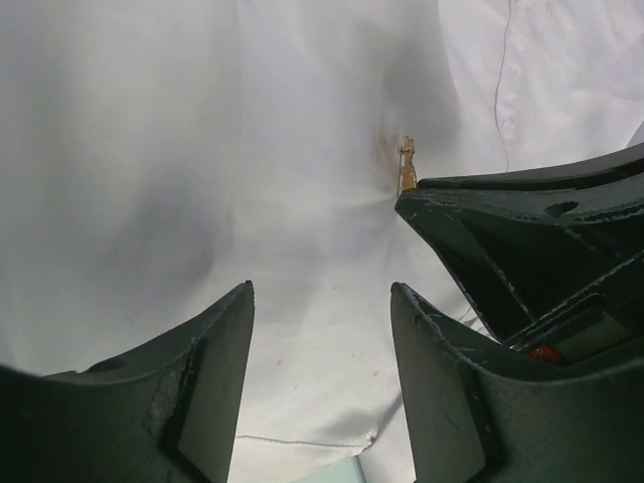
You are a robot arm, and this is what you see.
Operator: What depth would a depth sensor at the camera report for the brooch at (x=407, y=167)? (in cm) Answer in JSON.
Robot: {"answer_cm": 20.2}
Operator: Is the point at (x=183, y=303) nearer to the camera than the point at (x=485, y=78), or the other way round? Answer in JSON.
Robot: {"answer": "point at (x=183, y=303)"}
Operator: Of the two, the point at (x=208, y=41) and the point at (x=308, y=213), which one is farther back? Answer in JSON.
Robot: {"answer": "point at (x=308, y=213)"}
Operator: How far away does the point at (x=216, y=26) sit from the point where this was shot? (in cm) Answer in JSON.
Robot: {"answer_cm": 13.7}
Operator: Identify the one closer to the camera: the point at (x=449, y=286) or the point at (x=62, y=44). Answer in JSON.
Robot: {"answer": "point at (x=62, y=44)"}
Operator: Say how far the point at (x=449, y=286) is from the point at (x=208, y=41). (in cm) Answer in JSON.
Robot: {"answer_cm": 19.4}
